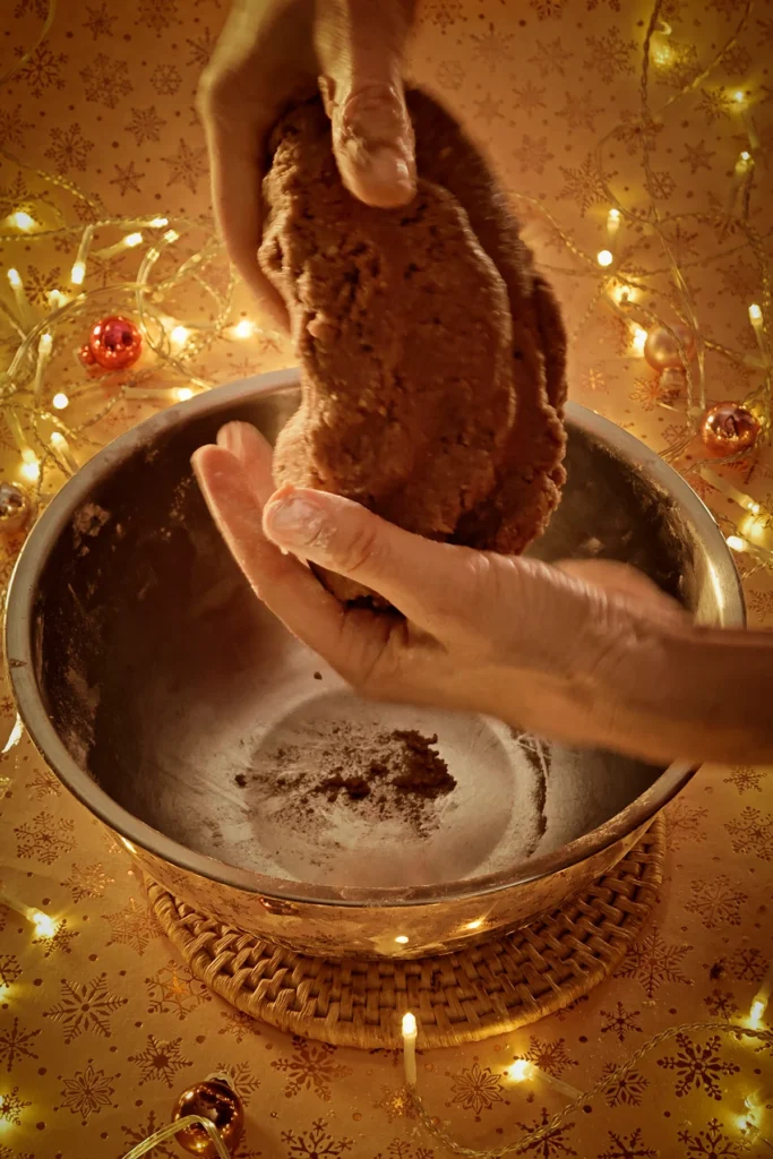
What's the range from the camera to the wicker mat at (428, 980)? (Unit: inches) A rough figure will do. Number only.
25
